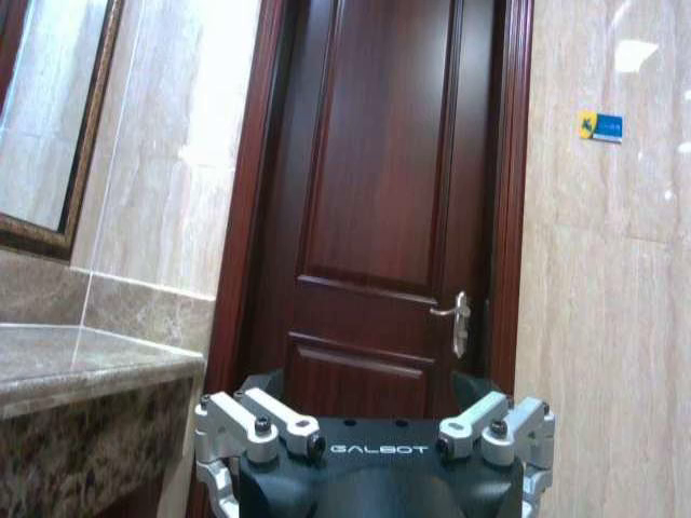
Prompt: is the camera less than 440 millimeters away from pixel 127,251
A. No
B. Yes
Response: A.

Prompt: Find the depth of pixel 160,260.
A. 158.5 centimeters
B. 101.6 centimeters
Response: B.

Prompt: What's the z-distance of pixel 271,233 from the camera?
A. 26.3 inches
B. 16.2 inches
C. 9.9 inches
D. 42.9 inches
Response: D.

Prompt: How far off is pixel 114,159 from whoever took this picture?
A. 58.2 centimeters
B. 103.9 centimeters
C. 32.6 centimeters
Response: B.

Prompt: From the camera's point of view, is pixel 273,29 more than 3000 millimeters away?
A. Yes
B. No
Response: B.

